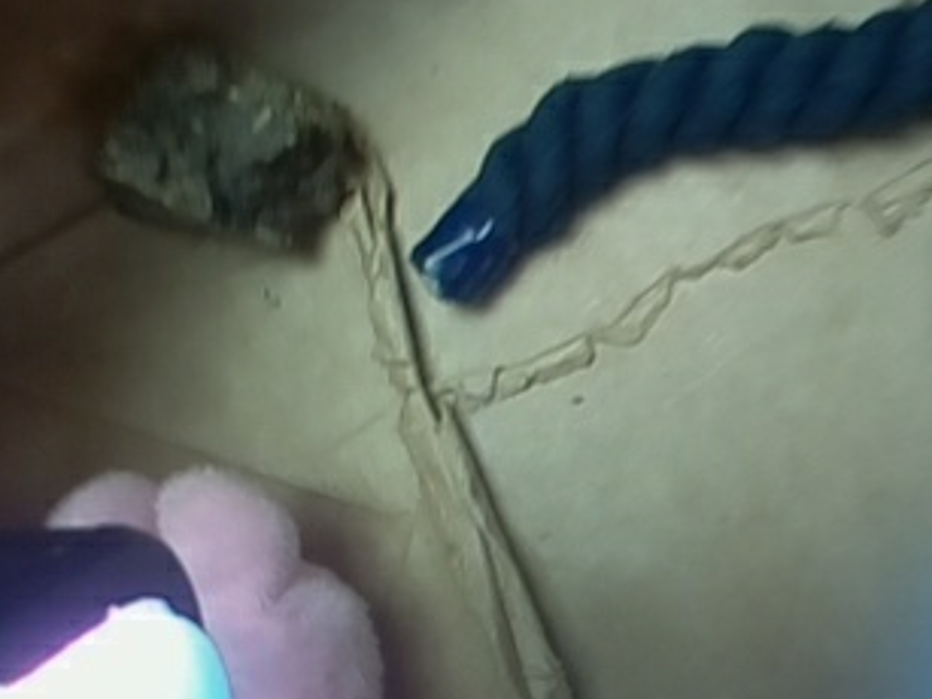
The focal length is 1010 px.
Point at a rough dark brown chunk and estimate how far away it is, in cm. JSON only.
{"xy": [229, 138], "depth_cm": 15.0}
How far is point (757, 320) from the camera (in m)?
0.161
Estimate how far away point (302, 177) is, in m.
0.158
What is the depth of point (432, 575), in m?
0.158
